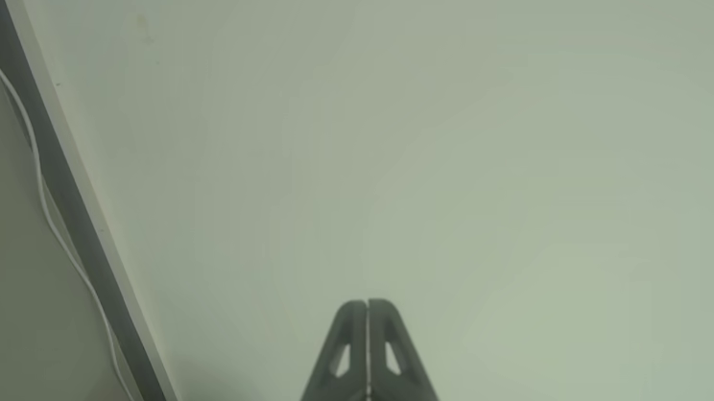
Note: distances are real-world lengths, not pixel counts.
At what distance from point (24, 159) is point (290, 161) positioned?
1.220ft

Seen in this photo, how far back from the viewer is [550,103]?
0.612 meters

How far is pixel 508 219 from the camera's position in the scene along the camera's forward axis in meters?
0.675

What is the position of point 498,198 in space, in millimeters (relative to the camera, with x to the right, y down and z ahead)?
(202, -4, 664)

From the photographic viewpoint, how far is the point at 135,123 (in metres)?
0.676

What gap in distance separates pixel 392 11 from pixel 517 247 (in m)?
0.365

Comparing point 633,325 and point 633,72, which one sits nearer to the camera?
point 633,72

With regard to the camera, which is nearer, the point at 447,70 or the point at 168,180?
the point at 447,70

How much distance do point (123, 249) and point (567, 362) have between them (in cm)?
76.2

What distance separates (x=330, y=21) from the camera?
603 millimetres

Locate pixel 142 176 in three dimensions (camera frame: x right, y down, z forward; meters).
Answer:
(-0.310, -0.033, 0.705)

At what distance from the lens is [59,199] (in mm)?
717

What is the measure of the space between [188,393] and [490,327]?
587 mm

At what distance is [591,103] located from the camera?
0.607 meters

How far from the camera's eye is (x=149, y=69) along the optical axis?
2.121 feet

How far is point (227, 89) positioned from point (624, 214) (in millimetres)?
572

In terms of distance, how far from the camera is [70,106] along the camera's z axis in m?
0.675

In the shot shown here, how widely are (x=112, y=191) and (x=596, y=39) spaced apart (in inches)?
27.17

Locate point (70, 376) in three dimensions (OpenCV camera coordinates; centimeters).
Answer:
(-44.2, 26.9, 69.5)

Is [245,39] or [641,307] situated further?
[641,307]

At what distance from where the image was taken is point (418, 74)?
0.616m
